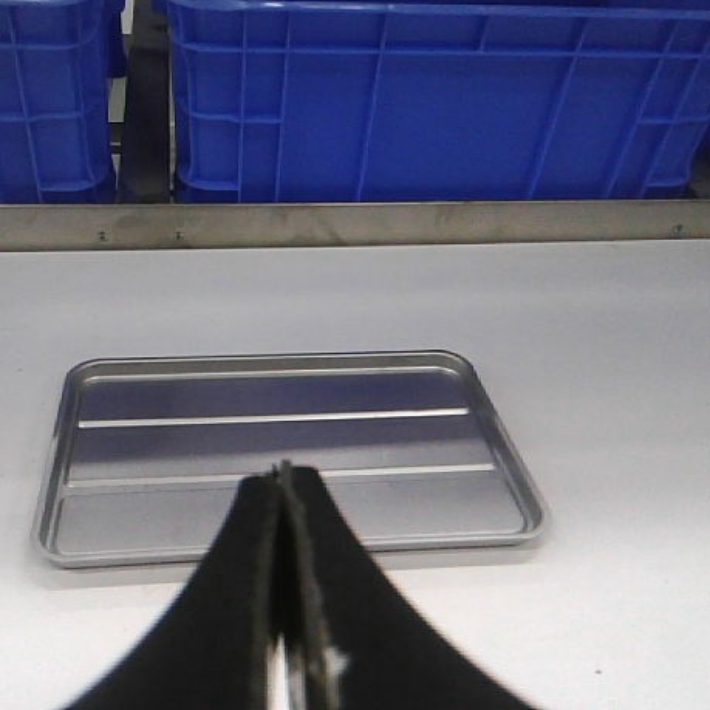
> How far apart are the jaw tips and the metal tray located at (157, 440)?
0.295 m
